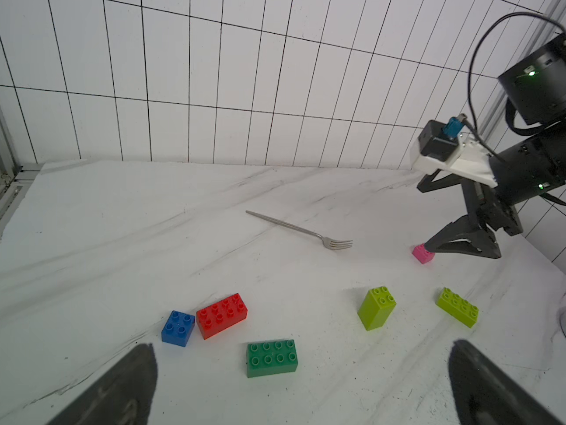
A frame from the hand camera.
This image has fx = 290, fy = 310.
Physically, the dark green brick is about 6.5 centimeters in length.
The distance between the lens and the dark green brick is 37.1 centimeters.
